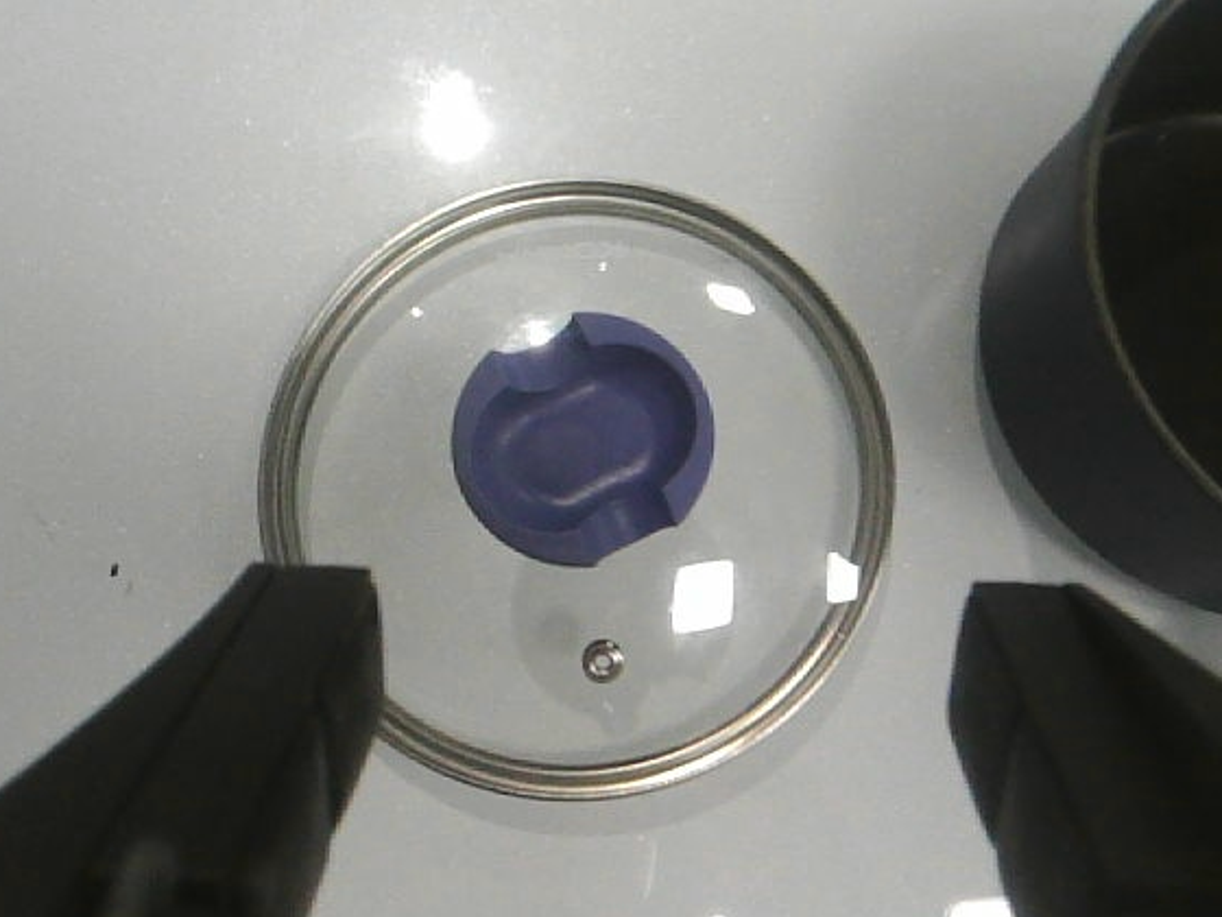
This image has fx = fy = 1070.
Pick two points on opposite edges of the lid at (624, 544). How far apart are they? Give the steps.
Actual size ≈ 17.3 cm
Edge pixels: (419, 224), (751, 742)
Apparent size = √((751 − 419)² + (742 − 224)²) = 615 px
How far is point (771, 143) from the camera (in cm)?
33.1
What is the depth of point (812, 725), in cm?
29.3
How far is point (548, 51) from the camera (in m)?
0.33
